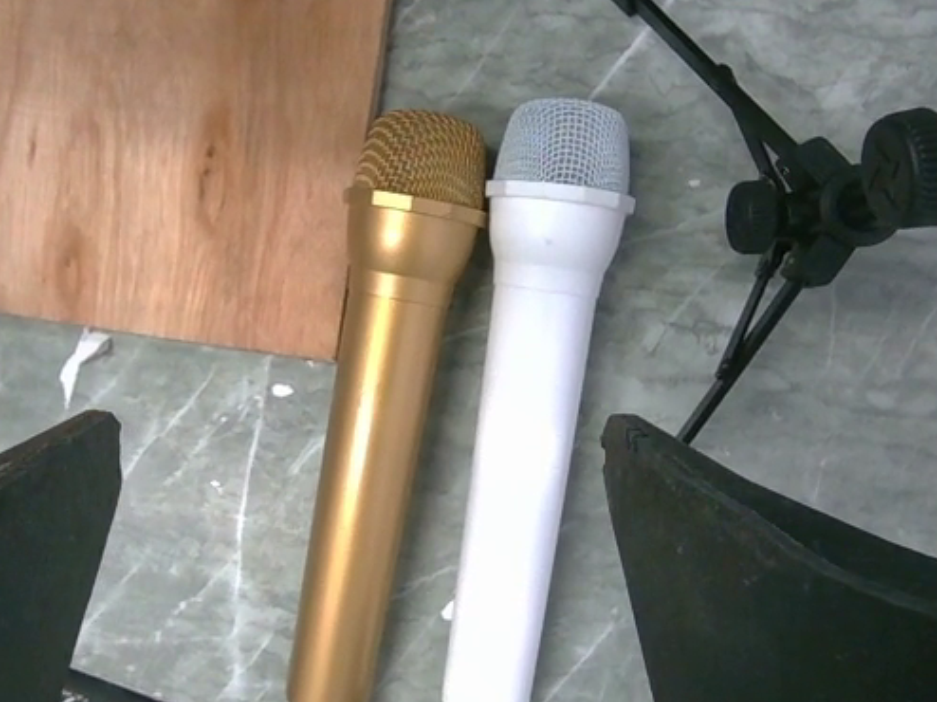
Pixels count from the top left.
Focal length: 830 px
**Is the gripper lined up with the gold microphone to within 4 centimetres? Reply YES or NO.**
NO

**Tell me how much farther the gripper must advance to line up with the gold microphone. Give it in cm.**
about 7.3 centimetres

